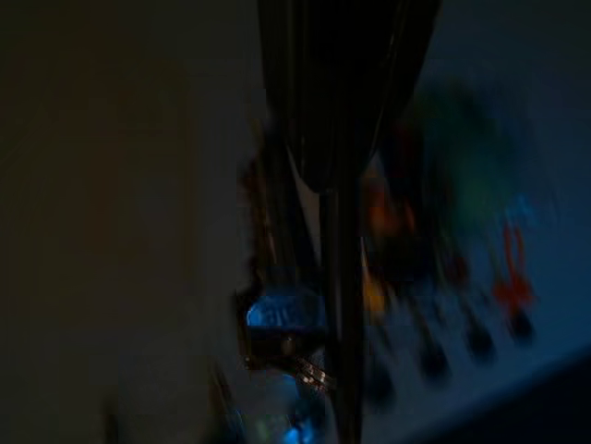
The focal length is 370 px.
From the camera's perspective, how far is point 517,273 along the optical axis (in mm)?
256

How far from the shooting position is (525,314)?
0.254 meters

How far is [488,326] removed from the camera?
0.242 m

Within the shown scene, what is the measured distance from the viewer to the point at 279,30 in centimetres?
6.4

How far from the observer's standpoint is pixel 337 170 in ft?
0.249

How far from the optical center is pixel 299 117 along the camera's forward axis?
0.074m

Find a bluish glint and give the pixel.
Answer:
(284, 314)

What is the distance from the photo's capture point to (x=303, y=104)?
7.1 centimetres

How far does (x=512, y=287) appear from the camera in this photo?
25.3 cm
